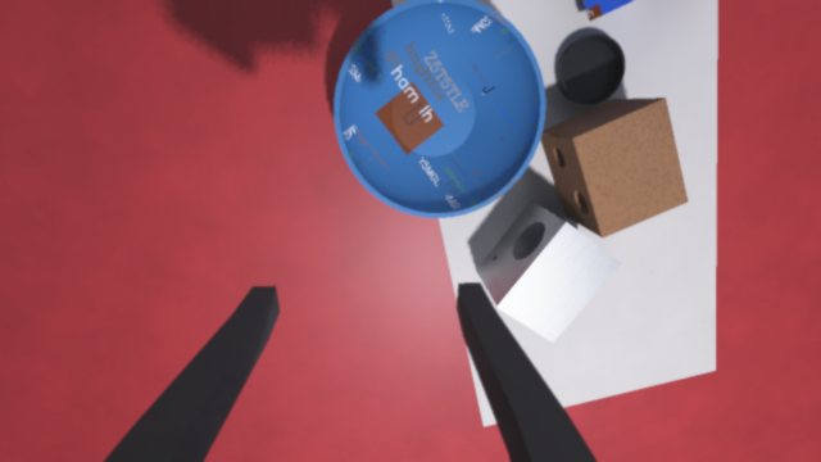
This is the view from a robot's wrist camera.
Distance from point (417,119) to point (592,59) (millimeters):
155 mm
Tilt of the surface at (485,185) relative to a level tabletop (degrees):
55 deg
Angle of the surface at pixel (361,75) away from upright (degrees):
39 deg
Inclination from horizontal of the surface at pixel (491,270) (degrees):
90 deg
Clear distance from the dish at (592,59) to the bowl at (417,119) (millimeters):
41 mm
